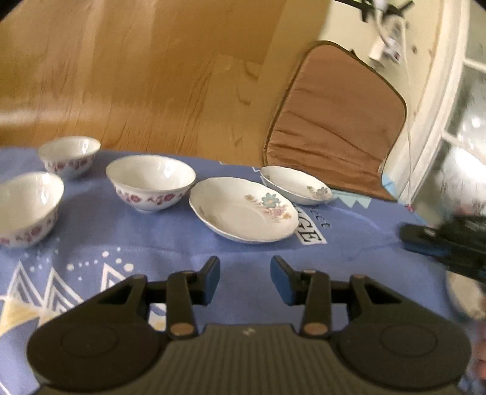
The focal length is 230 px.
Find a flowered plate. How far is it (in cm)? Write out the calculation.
Pixel: (238, 209)
Edges: (190, 195), (296, 226)
Size in the image = √((296 - 190)² + (226 - 195)²) = 110 px
Real size ≈ 11.0 cm
Distance = focal length × real size / size in the image = 230 × 11.0 / 110 = 23.0 cm
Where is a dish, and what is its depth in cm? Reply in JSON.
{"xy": [149, 183], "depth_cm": 23.1}
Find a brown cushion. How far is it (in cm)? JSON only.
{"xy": [340, 119], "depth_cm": 43.6}
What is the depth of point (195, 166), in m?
0.324
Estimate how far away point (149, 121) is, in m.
0.357
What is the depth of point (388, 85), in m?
0.407
